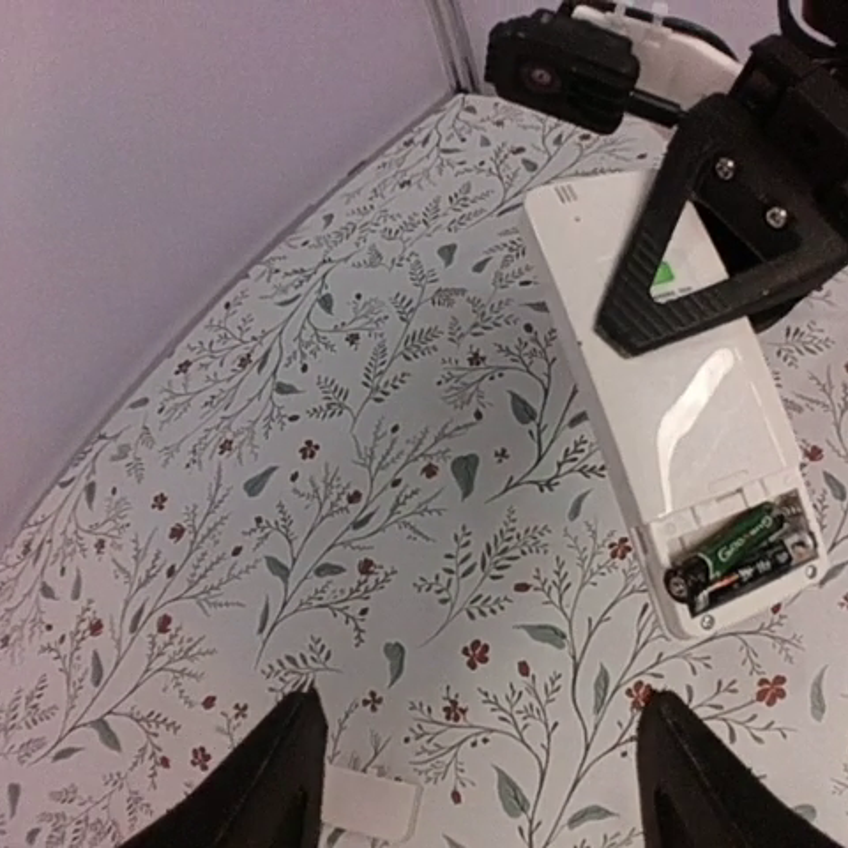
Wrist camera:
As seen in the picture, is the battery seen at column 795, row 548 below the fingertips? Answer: no
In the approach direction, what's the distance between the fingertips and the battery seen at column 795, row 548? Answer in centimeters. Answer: 5.9 cm
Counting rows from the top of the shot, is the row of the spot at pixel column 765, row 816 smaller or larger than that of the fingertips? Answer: larger
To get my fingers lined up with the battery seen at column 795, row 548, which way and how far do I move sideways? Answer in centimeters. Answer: right by 8.8 cm
